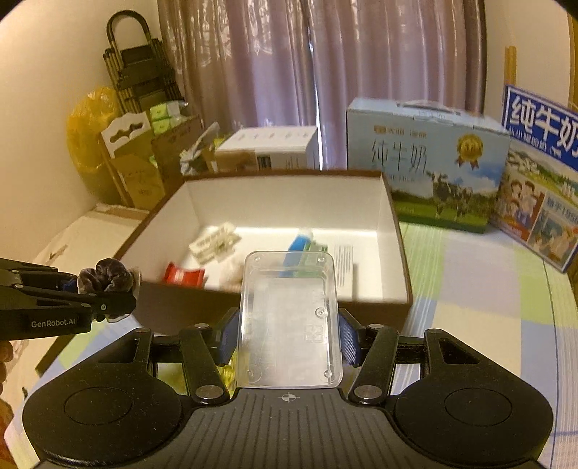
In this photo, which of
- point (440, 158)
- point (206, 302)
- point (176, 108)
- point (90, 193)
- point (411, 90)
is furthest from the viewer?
point (90, 193)

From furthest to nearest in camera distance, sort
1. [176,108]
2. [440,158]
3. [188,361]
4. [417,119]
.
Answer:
[176,108]
[440,158]
[417,119]
[188,361]

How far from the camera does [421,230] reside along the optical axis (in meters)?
0.445

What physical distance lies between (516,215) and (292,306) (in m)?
0.495

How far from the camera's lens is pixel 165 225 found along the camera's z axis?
1.315ft

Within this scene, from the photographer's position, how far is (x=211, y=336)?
9.8 centimetres

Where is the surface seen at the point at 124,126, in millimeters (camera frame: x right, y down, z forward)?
(-878, -658, 1134)

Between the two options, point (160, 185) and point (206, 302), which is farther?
point (160, 185)

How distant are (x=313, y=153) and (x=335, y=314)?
1.343 ft

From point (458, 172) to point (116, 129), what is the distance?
4.809 ft

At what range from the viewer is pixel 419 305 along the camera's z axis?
1.087 ft

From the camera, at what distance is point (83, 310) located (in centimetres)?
14.1

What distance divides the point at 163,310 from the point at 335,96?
1.319 m

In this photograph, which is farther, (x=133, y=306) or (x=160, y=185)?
(x=160, y=185)

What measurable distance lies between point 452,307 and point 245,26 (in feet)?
5.180

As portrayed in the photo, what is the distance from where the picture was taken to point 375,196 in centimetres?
40.5

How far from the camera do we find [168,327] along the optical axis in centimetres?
31.3

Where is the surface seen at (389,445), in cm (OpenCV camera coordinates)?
(2.0, 3.8, 4.0)

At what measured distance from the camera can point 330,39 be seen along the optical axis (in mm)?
1008

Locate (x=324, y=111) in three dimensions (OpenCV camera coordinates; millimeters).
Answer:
(185, -717, 1261)

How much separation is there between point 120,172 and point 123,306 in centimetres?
114.6

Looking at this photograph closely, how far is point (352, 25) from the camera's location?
0.917 meters

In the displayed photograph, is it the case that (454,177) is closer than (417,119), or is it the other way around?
(417,119)
